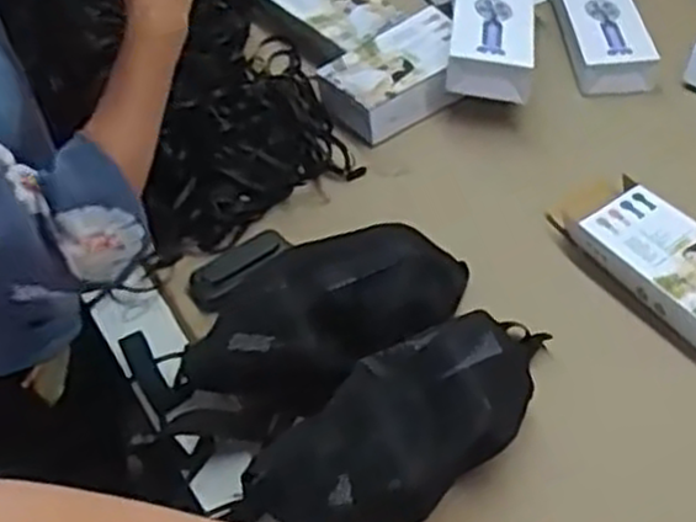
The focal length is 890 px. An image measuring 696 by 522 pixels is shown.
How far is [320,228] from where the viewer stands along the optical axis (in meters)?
0.96

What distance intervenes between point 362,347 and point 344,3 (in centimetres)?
48.5

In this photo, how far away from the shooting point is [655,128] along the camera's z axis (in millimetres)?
1023

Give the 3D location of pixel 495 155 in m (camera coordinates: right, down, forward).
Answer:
(0.172, -0.121, 1.012)

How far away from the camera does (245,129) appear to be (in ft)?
3.10

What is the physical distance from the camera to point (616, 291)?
33.83 inches

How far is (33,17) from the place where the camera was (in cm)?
111.4

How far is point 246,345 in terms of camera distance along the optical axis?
2.582 ft

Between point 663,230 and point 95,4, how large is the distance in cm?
67.3

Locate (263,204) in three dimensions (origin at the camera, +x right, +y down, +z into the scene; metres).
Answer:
(-0.082, -0.057, 0.957)

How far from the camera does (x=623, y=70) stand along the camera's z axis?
1035mm

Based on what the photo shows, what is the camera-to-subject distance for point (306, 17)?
1.07m

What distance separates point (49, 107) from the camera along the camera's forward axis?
1.03 m

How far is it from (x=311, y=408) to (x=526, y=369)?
196 millimetres

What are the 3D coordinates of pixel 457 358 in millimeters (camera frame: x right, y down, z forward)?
(99, 87, 778)
